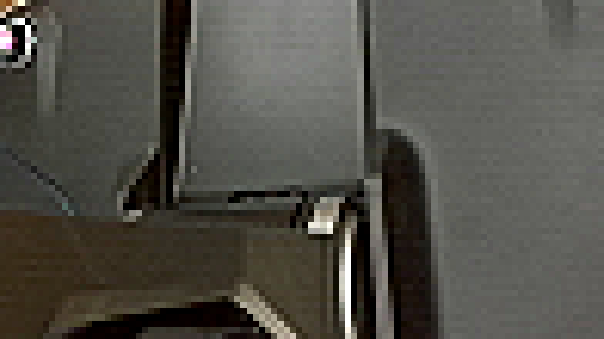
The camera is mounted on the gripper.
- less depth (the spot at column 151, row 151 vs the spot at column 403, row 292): spot at column 403, row 292
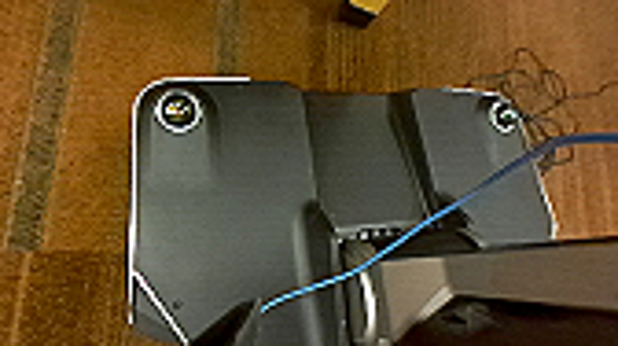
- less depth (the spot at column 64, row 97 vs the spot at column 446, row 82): spot at column 64, row 97
